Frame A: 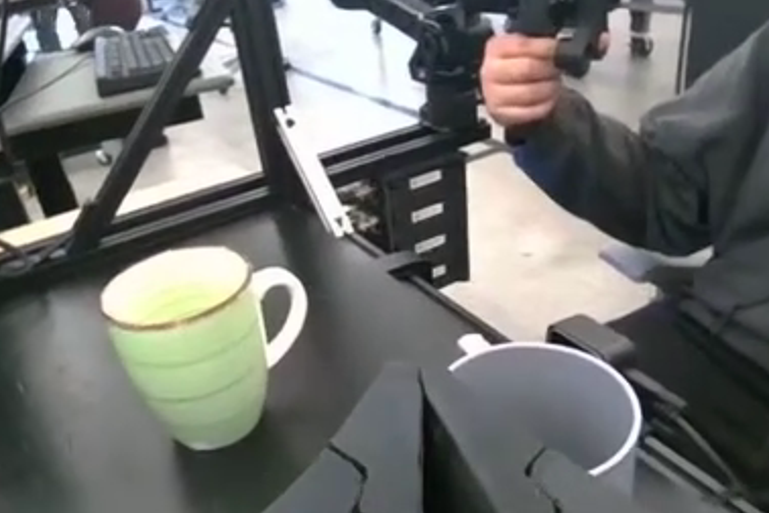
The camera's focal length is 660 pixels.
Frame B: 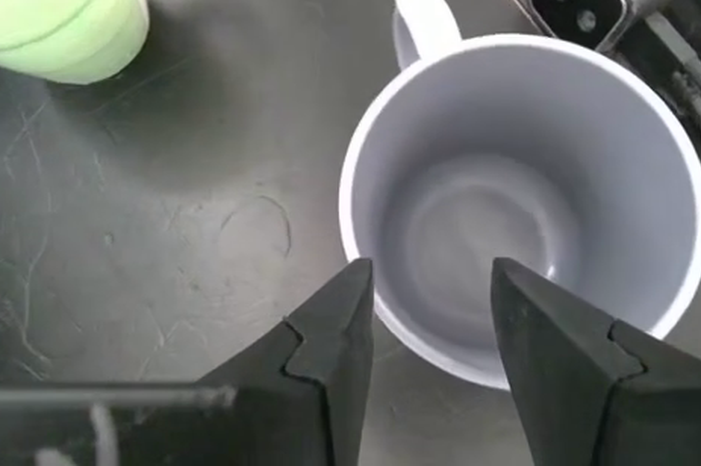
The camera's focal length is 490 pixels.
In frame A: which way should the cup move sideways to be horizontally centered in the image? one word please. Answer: right
